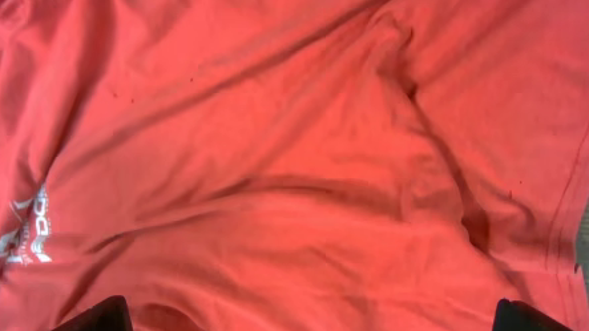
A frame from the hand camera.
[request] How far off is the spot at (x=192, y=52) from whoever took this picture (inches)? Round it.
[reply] 14 inches
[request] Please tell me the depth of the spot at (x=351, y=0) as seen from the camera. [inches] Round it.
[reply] 12 inches
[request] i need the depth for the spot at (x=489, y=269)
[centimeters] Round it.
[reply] 28 centimeters
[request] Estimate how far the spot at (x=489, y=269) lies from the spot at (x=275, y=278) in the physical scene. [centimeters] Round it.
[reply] 16 centimeters
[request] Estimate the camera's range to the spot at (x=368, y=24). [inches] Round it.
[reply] 12 inches
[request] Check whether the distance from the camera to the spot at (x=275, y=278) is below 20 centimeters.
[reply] no
